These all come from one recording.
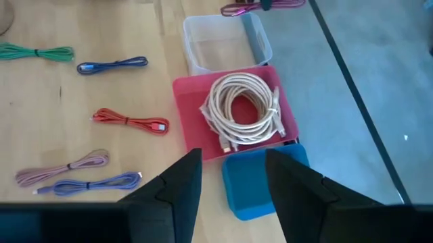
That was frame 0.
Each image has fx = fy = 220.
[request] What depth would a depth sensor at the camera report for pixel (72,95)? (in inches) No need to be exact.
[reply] 19
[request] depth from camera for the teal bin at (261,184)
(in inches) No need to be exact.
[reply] 20
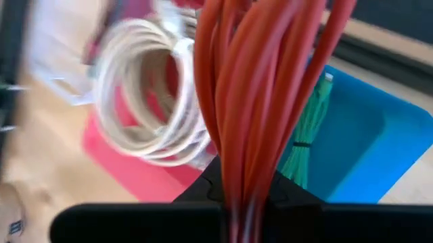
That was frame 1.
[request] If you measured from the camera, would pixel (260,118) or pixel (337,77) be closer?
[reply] pixel (260,118)
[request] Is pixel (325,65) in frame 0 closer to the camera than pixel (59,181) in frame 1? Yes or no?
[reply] No.
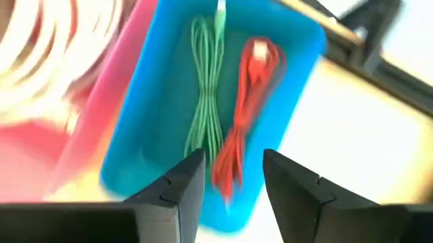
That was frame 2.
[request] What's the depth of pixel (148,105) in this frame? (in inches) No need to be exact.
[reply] 8
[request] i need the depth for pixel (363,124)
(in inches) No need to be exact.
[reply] 9
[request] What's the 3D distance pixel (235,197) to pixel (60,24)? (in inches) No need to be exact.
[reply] 8
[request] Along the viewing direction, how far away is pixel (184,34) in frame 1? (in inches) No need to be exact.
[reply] 8
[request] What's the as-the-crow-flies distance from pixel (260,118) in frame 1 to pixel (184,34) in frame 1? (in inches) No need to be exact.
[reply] 6
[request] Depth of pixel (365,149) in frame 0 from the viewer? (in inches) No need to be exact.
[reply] 64
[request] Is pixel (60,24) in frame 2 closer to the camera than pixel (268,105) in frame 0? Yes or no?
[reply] Yes.
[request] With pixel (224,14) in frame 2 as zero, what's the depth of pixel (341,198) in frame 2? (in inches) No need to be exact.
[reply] -5
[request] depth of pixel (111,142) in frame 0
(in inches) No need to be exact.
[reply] 18
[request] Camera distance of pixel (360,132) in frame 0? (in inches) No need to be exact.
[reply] 65
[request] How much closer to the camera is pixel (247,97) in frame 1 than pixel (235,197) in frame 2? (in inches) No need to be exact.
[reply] 6
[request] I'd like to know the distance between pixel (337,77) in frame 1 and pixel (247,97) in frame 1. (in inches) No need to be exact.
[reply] 7
